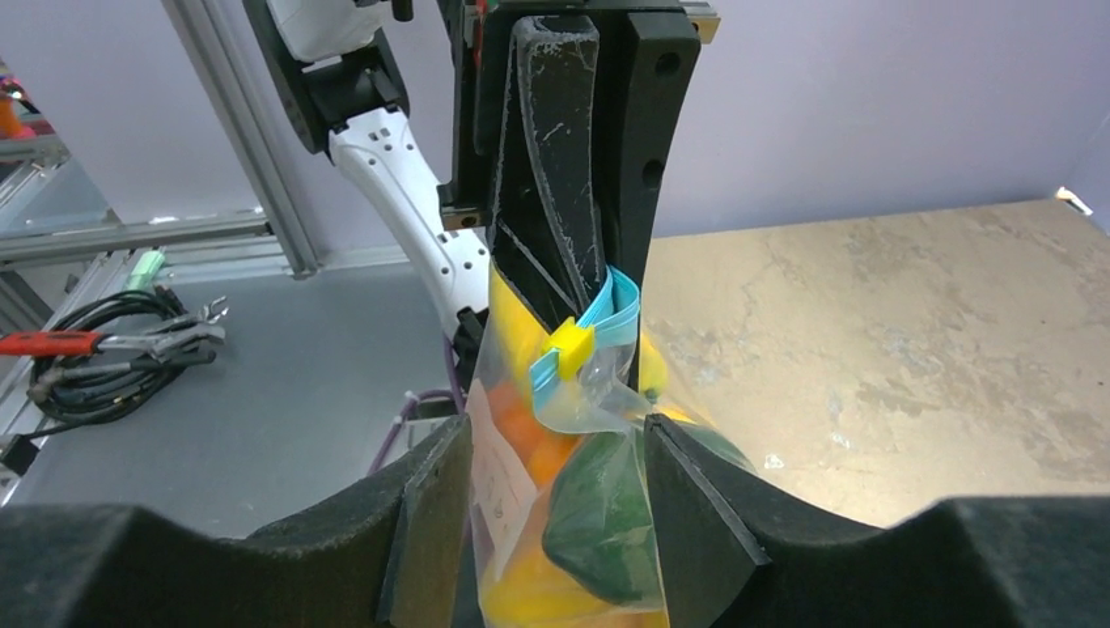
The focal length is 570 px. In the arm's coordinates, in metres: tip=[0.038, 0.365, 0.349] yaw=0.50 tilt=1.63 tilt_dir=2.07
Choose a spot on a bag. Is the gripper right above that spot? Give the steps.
Bag: pixel (560, 513)
Spot straight below the gripper: (568, 532)
Offset right in the image ≈ -0.003 m
Offset up in the image ≈ 0.007 m
Image right, in the arm's axes = (cos(yaw), sin(yaw)) = (cos(0.50), sin(0.50)) = (0.878, 0.479)
Image up, in the arm's axes = (-sin(yaw), cos(yaw)) = (-0.479, 0.878)
Move = offset right · image right + offset up · image up = -0.003 · (0.878, 0.479) + 0.007 · (-0.479, 0.878) = (-0.006, 0.005) m
Target = tip + move = (0.038, 0.365) + (-0.006, 0.005) = (0.032, 0.370) m
Distance to move = √((-0.006)² + 0.005²) = 0.008 m
Lined up (within 0.02 m)? 0.008 < 0.02, so yes
